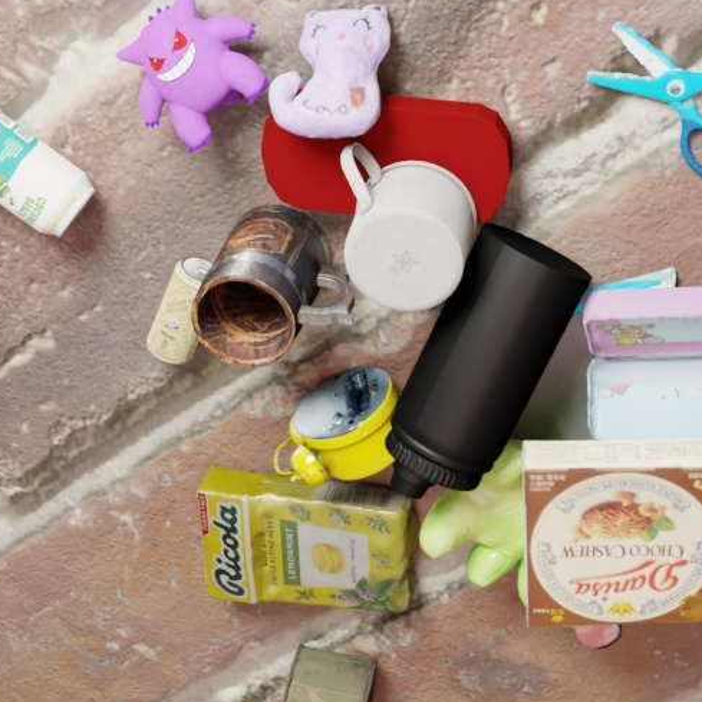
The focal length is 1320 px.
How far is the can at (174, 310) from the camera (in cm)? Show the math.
Edge pixels: (204, 258), (163, 363)
Physical span ≈ 8.6 cm
Apparent span = √((204 - 163)² + (363 - 258)²) = 113 px
Distance = focal length · physical span / apparent span = 1320 · 8.6 / 113 = 100.5 cm
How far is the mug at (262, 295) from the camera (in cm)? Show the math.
Edge pixels: (193, 327), (330, 250)
Physical span ≈ 11.3 cm
Apparent span = √((330 - 193)² + (327 - 250)²) = 157 px
Distance = focal length · physical span / apparent span = 1320 · 11.3 / 157 = 95.0 cm
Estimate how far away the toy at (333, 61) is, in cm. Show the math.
Edge pixels: (329, 10), (329, 139)
Physical span ≈ 8.5 cm
Apparent span = 139 - 10 = 129 px
Distance = focal length · physical span / apparent span = 1320 · 8.5 / 129 = 87.0 cm
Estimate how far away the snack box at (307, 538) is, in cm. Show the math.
Edge pixels: (201, 531), (416, 547)
Physical span ≈ 18.2 cm
Apparent span = √((416 - 201)² + (547 - 531)²) = 216 px
Distance = focal length · physical span / apparent span = 1320 · 18.2 / 216 = 111.2 cm
